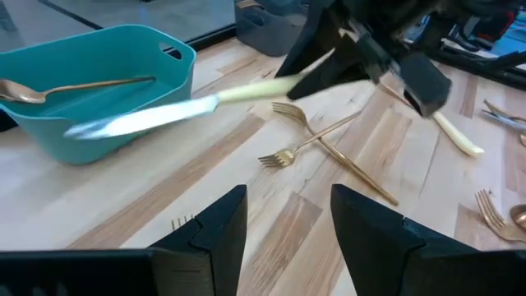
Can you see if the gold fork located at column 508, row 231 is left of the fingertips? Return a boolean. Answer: False
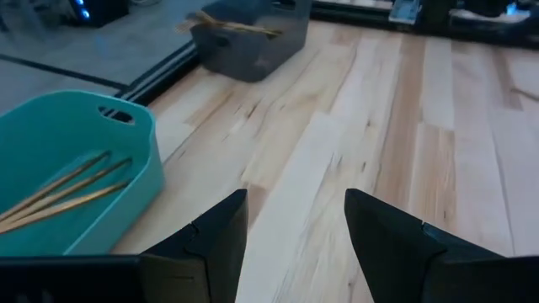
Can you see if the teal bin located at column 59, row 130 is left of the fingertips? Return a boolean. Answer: True
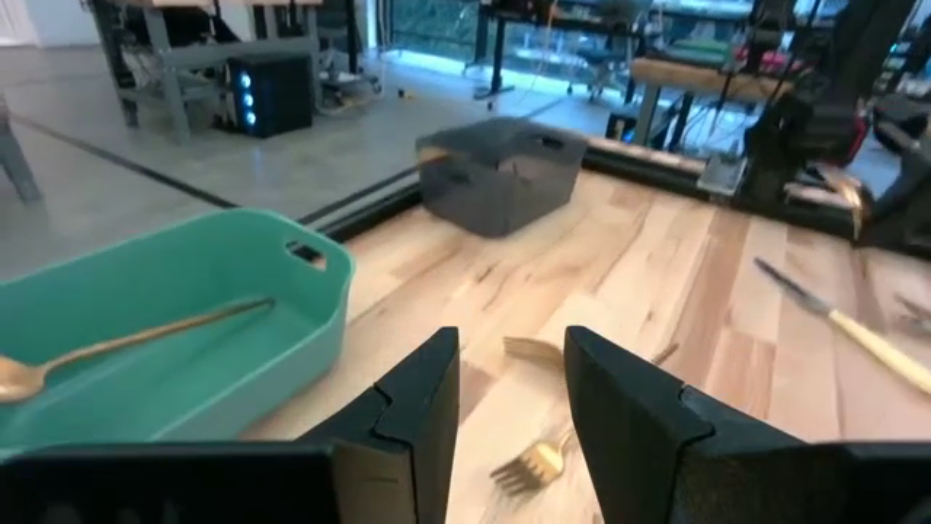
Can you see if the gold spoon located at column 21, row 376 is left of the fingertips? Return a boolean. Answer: True
